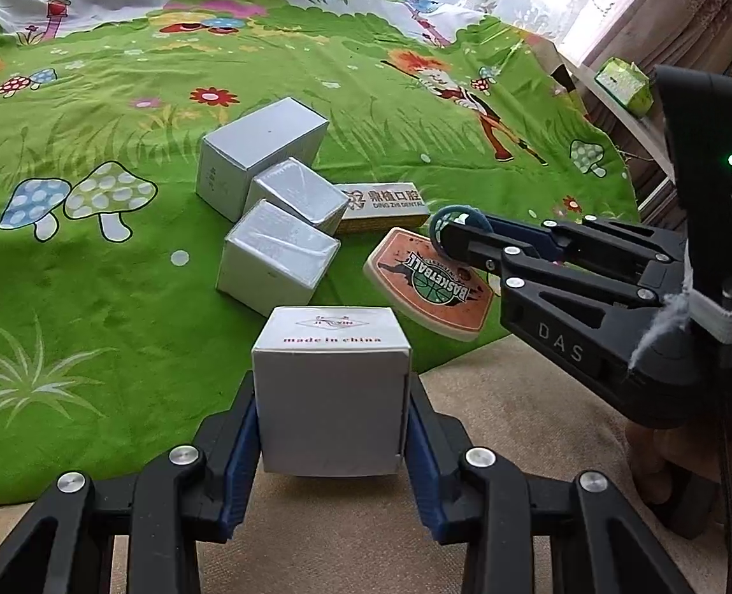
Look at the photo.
How much distance separates the camera from the green cloth located at (18, 252)? Roughly is fine. Don't use digits.
fourteen centimetres
If I drew a straight line from the small white box located at (331, 389) to the green cloth located at (18, 252), how long would it be? Roughly is fine. Don't use digits.
eighteen centimetres
distance camera the point at (441, 365)
Roughly is fine. Don't use digits.
twenty-two centimetres
The point at (430, 282) or the small white box located at (331, 389): which one is farther away from the camera?
the point at (430, 282)
what depth is the point at (322, 107) at
Roughly is fine. Don't use digits.
thirty-two centimetres
